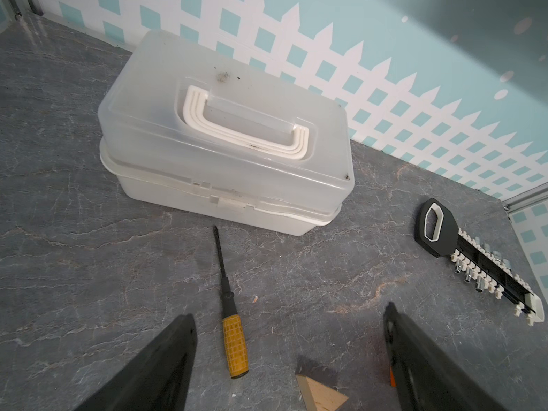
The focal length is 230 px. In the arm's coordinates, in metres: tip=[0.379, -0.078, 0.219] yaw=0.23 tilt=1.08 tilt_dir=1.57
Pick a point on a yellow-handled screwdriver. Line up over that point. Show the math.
Yellow-handled screwdriver: at (234, 336)
Where the gripper would land: (213, 347)
Error right in the picture ~ 0.018 m
Error up in the picture ~ 0.009 m
Picture right, in the arm's axes = (cos(yaw), sin(yaw)) = (cos(0.23), sin(0.23)) = (0.974, 0.228)
Picture up, in the arm's axes = (-sin(yaw), cos(yaw)) = (-0.228, 0.974)
Move = error right * picture right + error up * picture up = 0.018 * (0.974, 0.228) + 0.009 * (-0.228, 0.974) = (0.015, 0.013) m
Target = tip + move = (0.379, -0.078) + (0.015, 0.013) = (0.394, -0.065) m
Length of the move = sqrt(0.015**2 + 0.013**2) = 0.01985 m
Already lined up (within 0.02 m)? 0.01985 < 0.02, so yes
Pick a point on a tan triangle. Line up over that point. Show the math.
Tan triangle: at (322, 400)
Where the gripper would land: (213, 347)
Error right in the picture ~ 0.118 m
Error up in the picture ~ -0.045 m
Picture right, in the arm's axes = (cos(yaw), sin(yaw)) = (cos(0.23), sin(0.23)) = (0.974, 0.228)
Picture up, in the arm's axes = (-sin(yaw), cos(yaw)) = (-0.228, 0.974)
Move = error right * picture right + error up * picture up = 0.118 * (0.974, 0.228) + (-0.045) * (-0.228, 0.974) = (0.125, -0.017) m
Target = tip + move = (0.379, -0.078) + (0.125, -0.017) = (0.504, -0.095) m
Length of the move = sqrt(0.125**2 + (-0.017)**2) = 0.126 m
Already lined up (within 0.02 m)? 0.126 >= 0.02, so no
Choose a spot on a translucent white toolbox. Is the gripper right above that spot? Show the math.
Translucent white toolbox: at (222, 142)
Where the gripper would land: (213, 347)
Error right in the picture ~ -0.036 m (measured in the arm's xy plane; from this camera angle, the point appears right of the landing spot)
Error up in the picture ~ 0.150 m
Picture right, in the arm's axes = (cos(yaw), sin(yaw)) = (cos(0.23), sin(0.23)) = (0.974, 0.228)
Picture up, in the arm's axes = (-sin(yaw), cos(yaw)) = (-0.228, 0.974)
Move = error right * picture right + error up * picture up = -0.036 * (0.974, 0.228) + 0.150 * (-0.228, 0.974) = (-0.069, 0.138) m
Target = tip + move = (0.379, -0.078) + (-0.069, 0.138) = (0.310, 0.060) m
Length of the move = sqrt((-0.069)**2 + 0.138**2) = 0.154 m
Lined up (within 0.02 m)? 0.154 >= 0.02, so no
